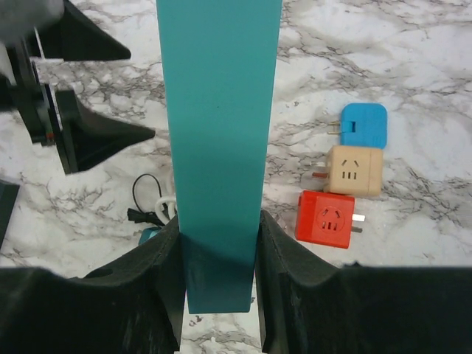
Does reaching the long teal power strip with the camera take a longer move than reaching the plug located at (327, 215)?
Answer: no
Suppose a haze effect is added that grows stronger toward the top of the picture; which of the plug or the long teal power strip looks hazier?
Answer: the long teal power strip
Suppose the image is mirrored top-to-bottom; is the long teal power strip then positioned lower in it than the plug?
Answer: yes
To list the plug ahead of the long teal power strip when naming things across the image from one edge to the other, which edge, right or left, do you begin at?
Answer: right
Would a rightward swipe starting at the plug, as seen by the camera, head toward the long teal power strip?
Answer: no
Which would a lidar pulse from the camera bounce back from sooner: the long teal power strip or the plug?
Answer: the long teal power strip
